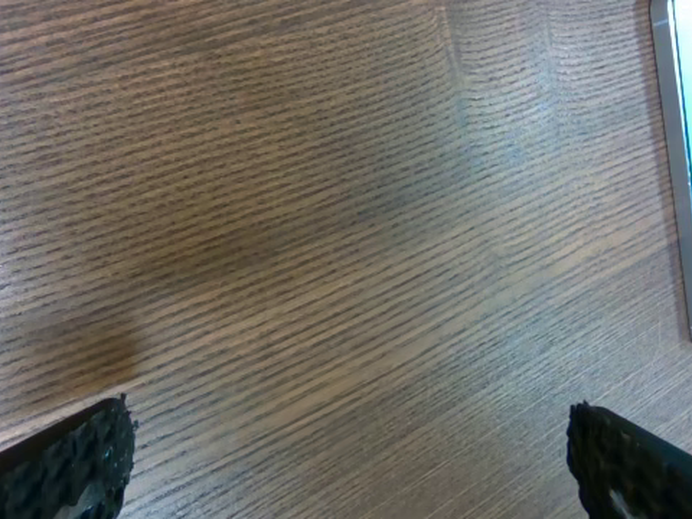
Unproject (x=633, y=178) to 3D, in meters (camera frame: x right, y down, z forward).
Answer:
(0.105, -0.030, 0.167)

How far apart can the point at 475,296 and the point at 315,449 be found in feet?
0.22

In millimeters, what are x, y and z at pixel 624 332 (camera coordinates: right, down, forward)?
(108, 28, 176)

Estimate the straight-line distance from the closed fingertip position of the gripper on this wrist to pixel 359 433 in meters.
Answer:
0.05

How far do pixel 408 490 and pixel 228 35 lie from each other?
140 millimetres

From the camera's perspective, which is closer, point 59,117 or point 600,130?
point 59,117

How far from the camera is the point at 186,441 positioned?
11.9cm

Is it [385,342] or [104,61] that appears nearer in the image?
[104,61]

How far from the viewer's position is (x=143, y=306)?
111mm

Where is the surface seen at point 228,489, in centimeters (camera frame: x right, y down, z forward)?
(-3.1, 6.1, 12.5)

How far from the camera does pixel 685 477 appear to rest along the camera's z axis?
64 mm

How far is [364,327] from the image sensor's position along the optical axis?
134 mm

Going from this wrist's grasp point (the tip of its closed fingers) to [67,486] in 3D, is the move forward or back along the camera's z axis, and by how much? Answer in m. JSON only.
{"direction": "back", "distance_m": 0.018}

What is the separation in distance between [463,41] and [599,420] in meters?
0.10

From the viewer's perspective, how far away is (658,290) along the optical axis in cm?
18.1

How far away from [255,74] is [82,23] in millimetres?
37

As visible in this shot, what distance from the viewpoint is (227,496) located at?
0.410 ft

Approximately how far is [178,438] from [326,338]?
0.148ft

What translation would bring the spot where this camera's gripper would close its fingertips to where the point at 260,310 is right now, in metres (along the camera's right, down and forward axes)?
(-0.024, -0.021, 0.026)

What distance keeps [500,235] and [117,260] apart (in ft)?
0.36

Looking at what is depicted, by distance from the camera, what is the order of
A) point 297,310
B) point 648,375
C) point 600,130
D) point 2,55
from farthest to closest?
point 648,375 → point 600,130 → point 297,310 → point 2,55

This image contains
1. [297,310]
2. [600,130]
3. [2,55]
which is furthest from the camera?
[600,130]

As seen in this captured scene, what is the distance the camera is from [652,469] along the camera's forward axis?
71 millimetres

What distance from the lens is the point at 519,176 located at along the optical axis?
147 millimetres

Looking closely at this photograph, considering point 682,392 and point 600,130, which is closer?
point 600,130

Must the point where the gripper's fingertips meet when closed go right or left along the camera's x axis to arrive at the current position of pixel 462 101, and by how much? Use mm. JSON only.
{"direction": "right", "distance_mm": 32}

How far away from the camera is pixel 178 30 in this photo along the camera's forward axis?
0.11 metres
